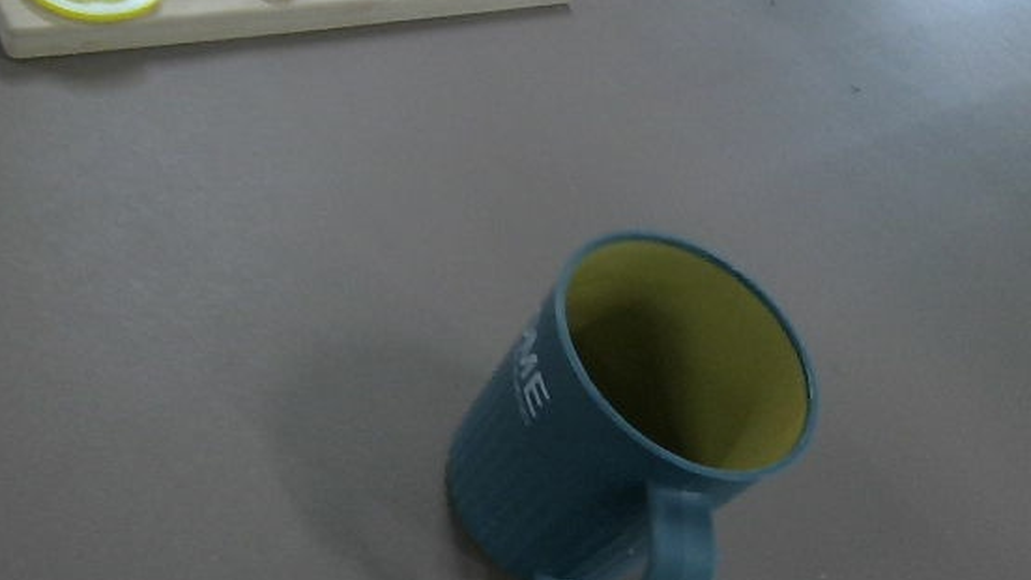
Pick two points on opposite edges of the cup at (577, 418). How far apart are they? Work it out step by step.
Actual size ≈ 7.5 cm
Endpoints: (498, 364), (714, 513)
Apparent size = √((714 - 498)² + (513 - 364)²) = 262 px
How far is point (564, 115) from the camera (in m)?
0.463
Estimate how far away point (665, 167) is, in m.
0.464
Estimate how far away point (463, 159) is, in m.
0.412
